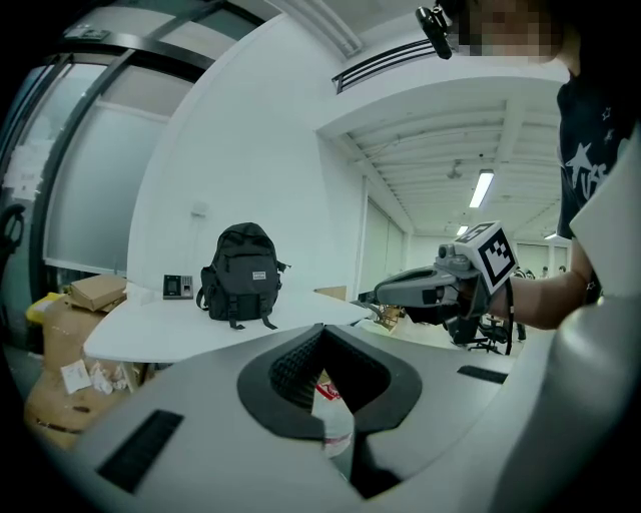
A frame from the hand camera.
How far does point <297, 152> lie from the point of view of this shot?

Approximately 1.26 meters.

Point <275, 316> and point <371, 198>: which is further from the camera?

Farther: point <371, 198>

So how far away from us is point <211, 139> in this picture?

Around 0.71 meters.

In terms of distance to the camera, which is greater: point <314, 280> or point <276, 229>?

Looks like point <314, 280>.

